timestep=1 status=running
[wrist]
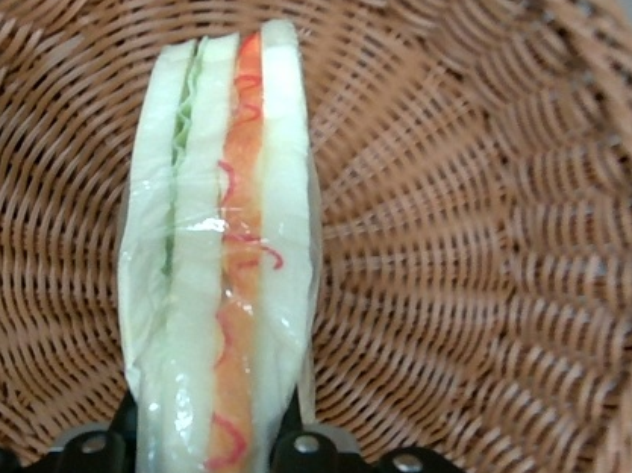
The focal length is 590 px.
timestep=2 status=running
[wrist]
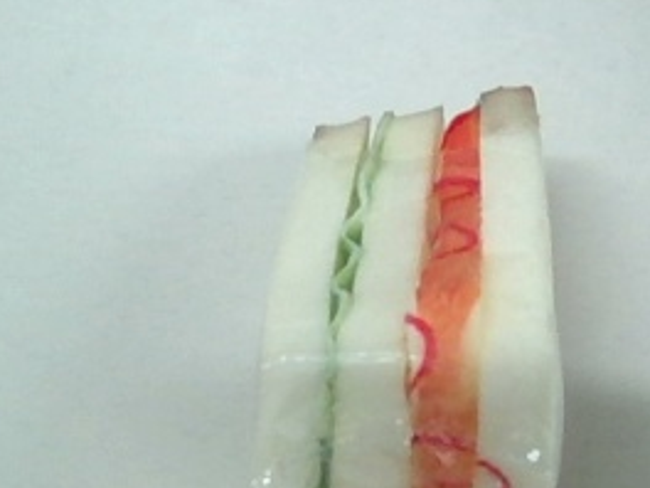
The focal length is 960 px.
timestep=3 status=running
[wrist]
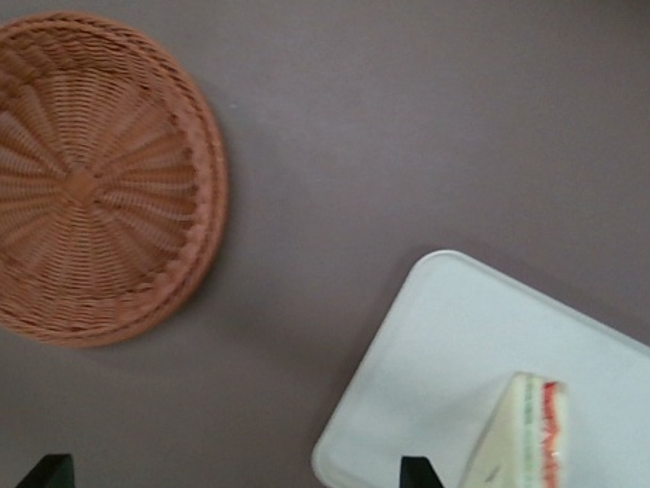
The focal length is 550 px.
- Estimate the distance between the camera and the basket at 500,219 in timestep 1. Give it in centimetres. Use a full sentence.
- From the lens, the basket at 500,219 in timestep 1 is about 23.1 centimetres away.
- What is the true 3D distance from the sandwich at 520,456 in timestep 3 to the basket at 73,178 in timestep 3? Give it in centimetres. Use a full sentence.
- The distance separating the sandwich at 520,456 in timestep 3 and the basket at 73,178 in timestep 3 is roughly 49.7 centimetres.
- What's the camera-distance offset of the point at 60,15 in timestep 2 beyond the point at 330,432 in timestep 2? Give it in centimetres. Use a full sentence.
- The front-to-back separation from the point at 330,432 in timestep 2 back to the point at 60,15 in timestep 2 is 11.2 centimetres.
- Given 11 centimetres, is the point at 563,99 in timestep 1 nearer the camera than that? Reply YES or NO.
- NO
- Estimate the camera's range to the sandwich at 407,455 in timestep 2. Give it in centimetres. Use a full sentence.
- The estimated depth of the sandwich at 407,455 in timestep 2 from the camera is 13.6 centimetres.
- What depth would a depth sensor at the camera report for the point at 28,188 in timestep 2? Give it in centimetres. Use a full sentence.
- The depth of the point at 28,188 in timestep 2 is 25.4 centimetres.
